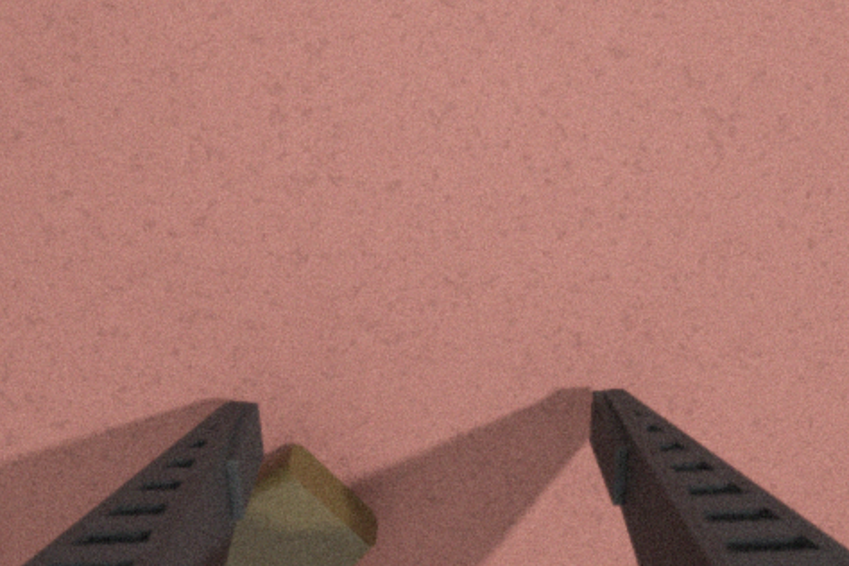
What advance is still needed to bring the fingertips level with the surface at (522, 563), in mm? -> 6 millimetres
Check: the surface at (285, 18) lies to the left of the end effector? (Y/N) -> Y
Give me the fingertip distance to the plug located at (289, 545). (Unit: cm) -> 3.9 centimetres
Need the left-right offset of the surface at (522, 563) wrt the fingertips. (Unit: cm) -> Right by 2.2 centimetres
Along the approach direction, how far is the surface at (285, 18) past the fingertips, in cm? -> 0.9 centimetres
